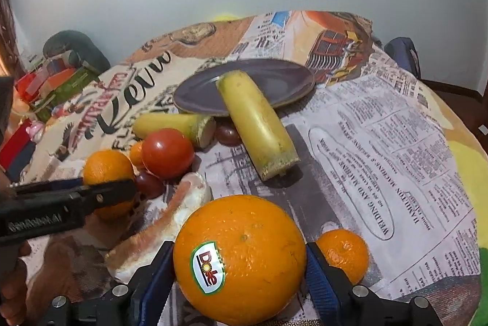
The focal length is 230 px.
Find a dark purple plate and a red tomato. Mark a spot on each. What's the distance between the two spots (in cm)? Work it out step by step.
Dark purple plate: at (284, 82), depth ≈ 27.8 cm
Red tomato: at (167, 152), depth ≈ 18.6 cm
Gap across the image ≈ 17.0 cm
Depth gap = 27.8 - 18.6 = 9.2 cm
Straight-line distance = √(gap across the image² + depth gap²) = √(17.0² + 9.2²) = 19.3 cm
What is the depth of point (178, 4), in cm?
95.4
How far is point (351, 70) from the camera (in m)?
0.275
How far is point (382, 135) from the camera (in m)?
0.187
